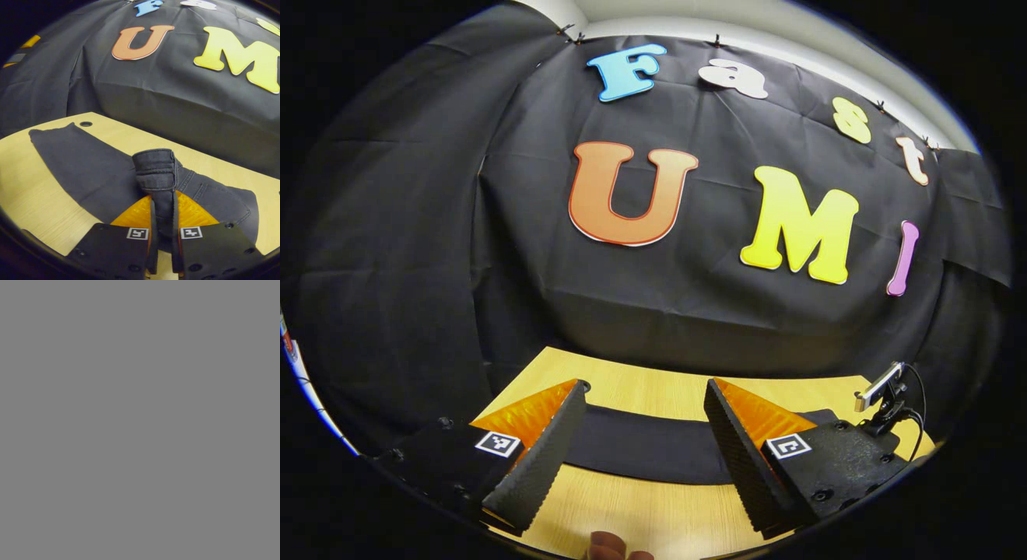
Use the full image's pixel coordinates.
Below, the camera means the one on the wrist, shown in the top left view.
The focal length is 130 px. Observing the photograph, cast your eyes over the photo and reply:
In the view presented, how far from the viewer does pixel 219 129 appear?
0.434m

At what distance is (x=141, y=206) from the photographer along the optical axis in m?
0.114

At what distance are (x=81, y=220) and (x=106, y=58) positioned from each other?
78.6cm

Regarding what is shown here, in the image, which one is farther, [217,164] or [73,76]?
[73,76]

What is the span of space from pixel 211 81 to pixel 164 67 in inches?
8.48

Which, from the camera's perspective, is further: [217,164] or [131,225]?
[217,164]

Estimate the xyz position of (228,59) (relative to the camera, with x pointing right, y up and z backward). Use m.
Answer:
(0.323, 0.375, -0.296)

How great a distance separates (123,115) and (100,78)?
29.4cm

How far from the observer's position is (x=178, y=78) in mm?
444

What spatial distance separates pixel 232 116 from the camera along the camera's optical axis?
37.9cm

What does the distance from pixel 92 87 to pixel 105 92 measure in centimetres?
12.0

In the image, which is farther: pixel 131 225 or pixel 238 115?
pixel 238 115

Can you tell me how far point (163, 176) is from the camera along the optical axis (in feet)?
0.450

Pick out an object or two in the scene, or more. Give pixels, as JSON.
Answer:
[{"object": "pocket stitching", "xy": [225, 198]}, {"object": "jeans", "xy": [88, 171]}, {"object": "table", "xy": [26, 198]}]

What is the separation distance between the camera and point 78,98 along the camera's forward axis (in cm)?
70.3

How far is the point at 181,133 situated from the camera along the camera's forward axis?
0.536 meters

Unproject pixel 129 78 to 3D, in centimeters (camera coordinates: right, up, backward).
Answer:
(-6.7, 34.8, -55.6)

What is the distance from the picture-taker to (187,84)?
431mm
